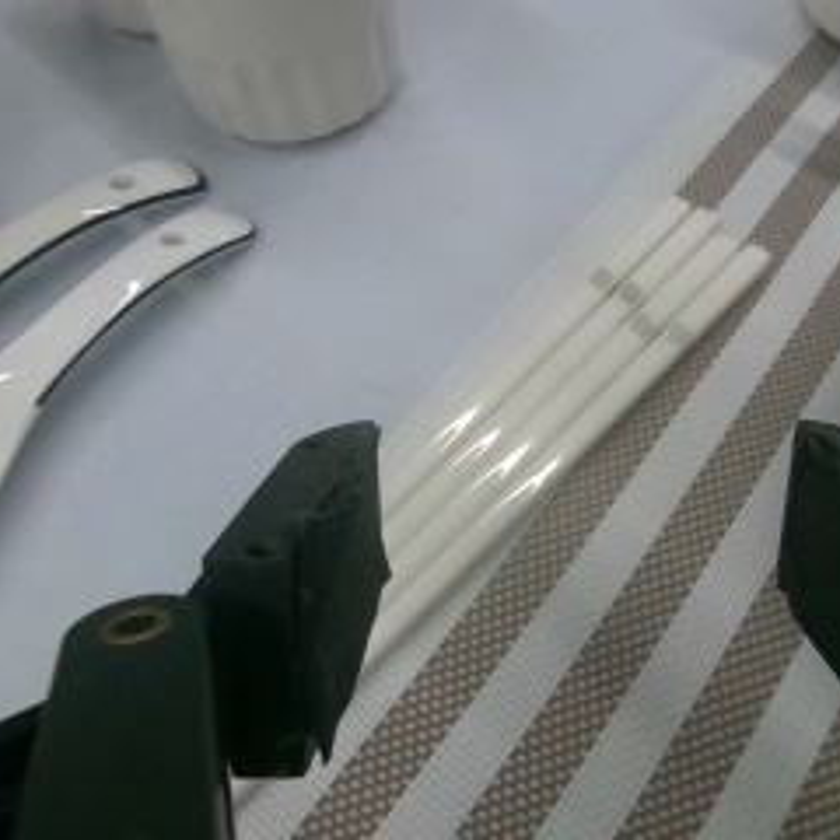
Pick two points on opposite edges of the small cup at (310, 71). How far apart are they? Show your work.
Real size ~ 5.7 cm
Opposite edges: (176, 71), (397, 71)
Size in pixels = 397 - 176 = 221 px
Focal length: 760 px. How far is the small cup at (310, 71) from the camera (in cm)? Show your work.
Depth = focal length * real size / size in pixels = 760 * 5.7 / 221 = 19.6 cm
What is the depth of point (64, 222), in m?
0.18
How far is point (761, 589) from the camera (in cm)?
15.1
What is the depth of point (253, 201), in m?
0.20
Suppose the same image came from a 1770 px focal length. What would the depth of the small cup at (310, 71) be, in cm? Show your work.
Depth = focal length * real size / size in pixels = 1770 * 5.7 / 221 = 45.7 cm
